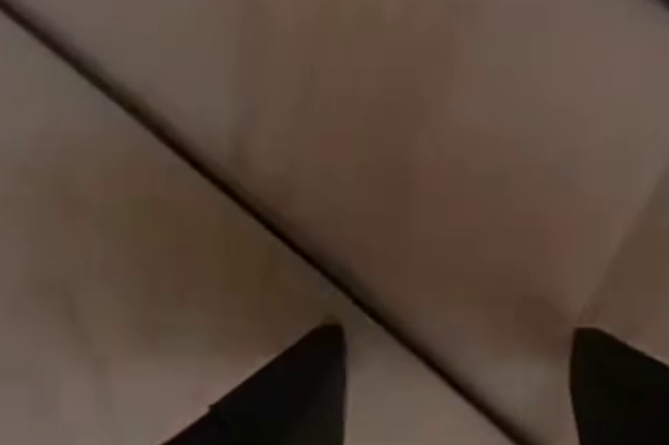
what correction lines the end effector up with the thin dark stick @ (x=312, y=259)? horizontal and vertical
Reply in plain English.
Answer: The move is 2 cm left and 2 cm up.
Estimate depth: the thin dark stick @ (x=312, y=259). Reply in plain English.
Answer: Roughly 11 cm from the viewpoint.
